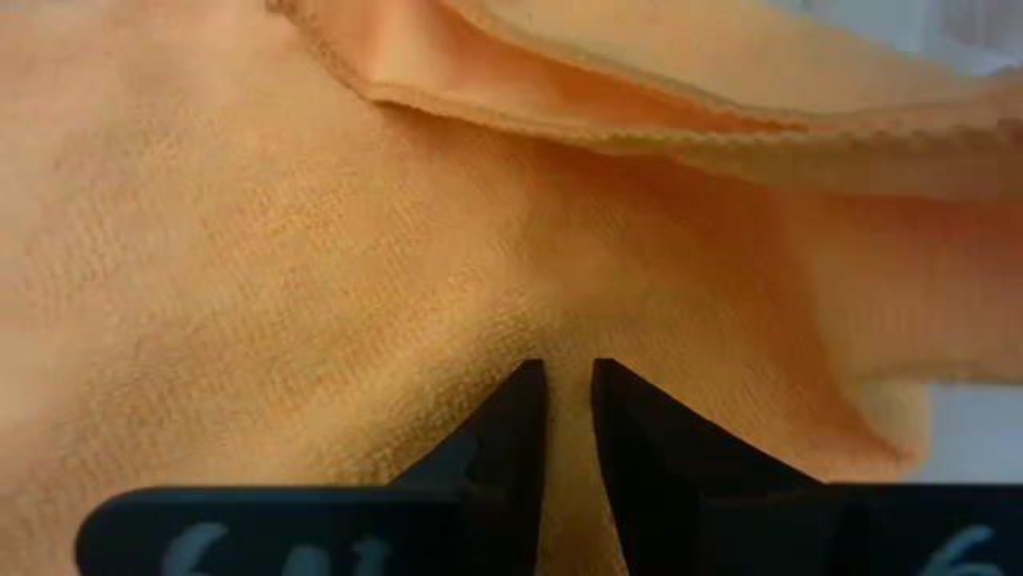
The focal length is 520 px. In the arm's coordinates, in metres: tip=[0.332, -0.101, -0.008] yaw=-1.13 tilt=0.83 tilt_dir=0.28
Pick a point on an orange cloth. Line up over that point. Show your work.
Orange cloth: pixel (299, 255)
Spot straight below the gripper: (564, 383)
Gap right in the image ≈ -0.058 m
Gap up in the image ≈ 0.025 m
Image right, in the arm's axes = (cos(yaw), sin(yaw)) = (cos(-1.13), sin(-1.13)) = (0.427, -0.904)
Image up, in the arm's axes = (-sin(yaw), cos(yaw)) = (0.904, 0.427)
Move = gap right × image right + gap up × image up = -0.058 × (0.427, -0.904) + 0.025 × (0.904, 0.427) = (-0.002, 0.063) m
Goal = tip + move = (0.332, -0.101) + (-0.002, 0.063) = (0.330, -0.038) m
Length of the move = √((-0.002)² + 0.063²) = 0.063 m
Lined up before the move (within 0.02 m)? 0.063 ≥ 0.02, so no
